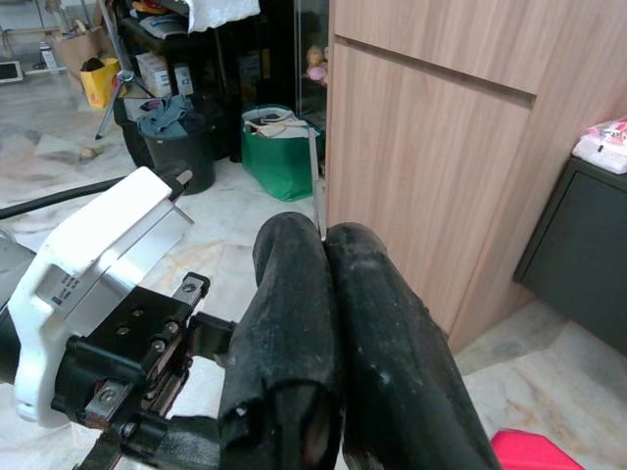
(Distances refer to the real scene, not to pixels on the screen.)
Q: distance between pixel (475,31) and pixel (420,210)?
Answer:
about 40.1 cm
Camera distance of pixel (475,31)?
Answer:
about 66.2 cm
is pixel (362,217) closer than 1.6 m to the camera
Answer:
yep
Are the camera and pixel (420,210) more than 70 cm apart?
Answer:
yep
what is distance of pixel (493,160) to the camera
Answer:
about 72.2 cm
